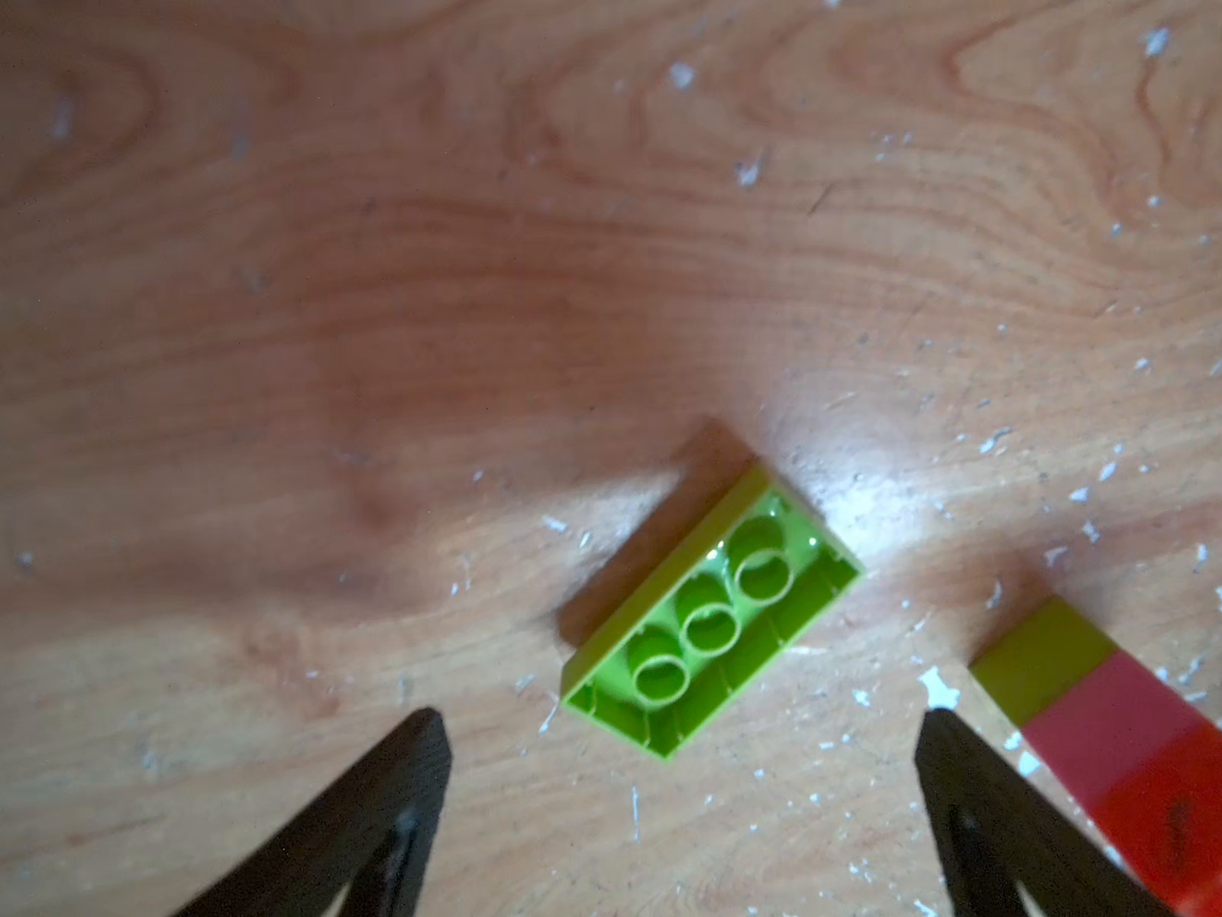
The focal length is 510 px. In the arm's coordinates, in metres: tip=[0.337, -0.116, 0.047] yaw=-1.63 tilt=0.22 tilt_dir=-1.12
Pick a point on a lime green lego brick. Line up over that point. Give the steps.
Lime green lego brick: at (756, 571)
Where the gripper would land: (664, 660)
Gap right in the picture ≈ 0.021 m
Gap up in the picture ≈ 0.016 m
Picture right, in the arm's axes = (cos(yaw), sin(yaw)) = (cos(-1.63), sin(-1.63)) = (-0.059, -0.998)
Picture up, in the arm's axes = (-sin(yaw), cos(yaw)) = (0.998, -0.059)
Move = gap right * picture right + gap up * picture up = 0.021 * (-0.059, -0.998) + 0.016 * (0.998, -0.059) = (0.015, -0.022) m
New position = tip + move = (0.337, -0.116) + (0.015, -0.022) = (0.352, -0.138) m
Length of the move = sqrt(0.015^2 + (-0.022)^2) = 0.027 m
Lined up already (within 0.02 m)? 0.027 >= 0.02, so no
